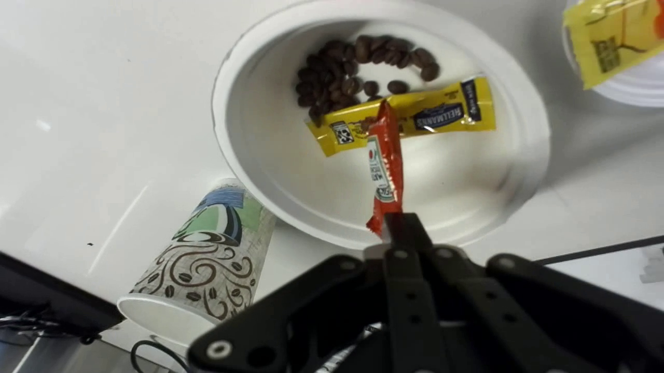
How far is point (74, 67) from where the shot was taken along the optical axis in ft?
0.842

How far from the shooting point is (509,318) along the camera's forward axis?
3.49 inches

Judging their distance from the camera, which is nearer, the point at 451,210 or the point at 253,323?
the point at 253,323

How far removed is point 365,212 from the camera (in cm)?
23.9

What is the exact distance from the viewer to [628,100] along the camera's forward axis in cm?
16.2

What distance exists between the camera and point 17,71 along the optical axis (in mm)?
273

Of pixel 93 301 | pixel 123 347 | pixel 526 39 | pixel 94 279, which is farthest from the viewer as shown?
pixel 123 347

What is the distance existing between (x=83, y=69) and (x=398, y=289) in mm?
265

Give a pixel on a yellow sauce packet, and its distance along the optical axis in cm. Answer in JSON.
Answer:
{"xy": [441, 114], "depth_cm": 18.9}

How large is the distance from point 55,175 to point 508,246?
42.3cm

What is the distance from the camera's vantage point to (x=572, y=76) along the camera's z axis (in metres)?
0.181

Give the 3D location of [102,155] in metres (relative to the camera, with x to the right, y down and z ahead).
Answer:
(-0.201, -0.029, 0.330)

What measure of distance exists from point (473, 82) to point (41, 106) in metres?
0.318

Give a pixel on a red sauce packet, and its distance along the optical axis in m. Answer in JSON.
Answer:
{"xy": [389, 160], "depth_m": 0.171}

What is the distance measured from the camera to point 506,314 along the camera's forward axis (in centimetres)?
9.0

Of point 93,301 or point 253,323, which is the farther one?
point 93,301

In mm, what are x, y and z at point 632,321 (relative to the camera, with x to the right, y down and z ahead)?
(73, 32, 94)

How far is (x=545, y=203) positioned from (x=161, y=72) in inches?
10.34

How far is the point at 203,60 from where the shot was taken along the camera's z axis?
0.742 feet
